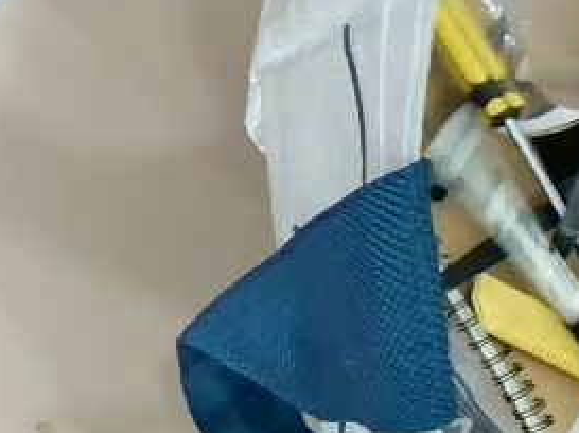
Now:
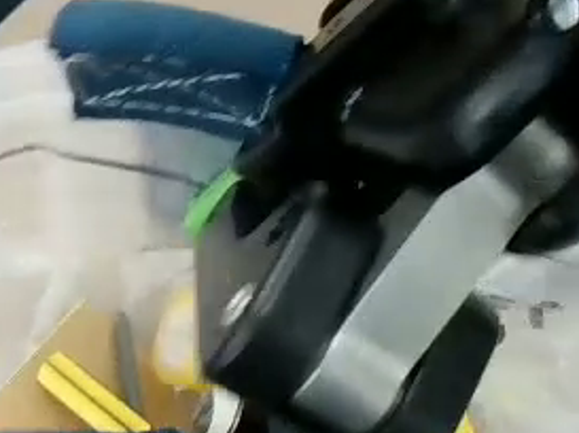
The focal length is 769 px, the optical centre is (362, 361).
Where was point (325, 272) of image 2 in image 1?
moved
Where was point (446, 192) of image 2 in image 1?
moved
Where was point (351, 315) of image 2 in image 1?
moved
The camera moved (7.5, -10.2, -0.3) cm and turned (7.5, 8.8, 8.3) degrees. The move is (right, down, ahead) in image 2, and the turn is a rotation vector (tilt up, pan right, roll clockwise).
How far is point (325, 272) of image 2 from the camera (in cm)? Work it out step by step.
Same point in image 1: it moved, so can't triangulate
Depth ~ 7.7 cm
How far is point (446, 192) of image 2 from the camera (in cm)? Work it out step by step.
Same point in image 1: it moved, so can't triangulate
Depth ~ 7.2 cm
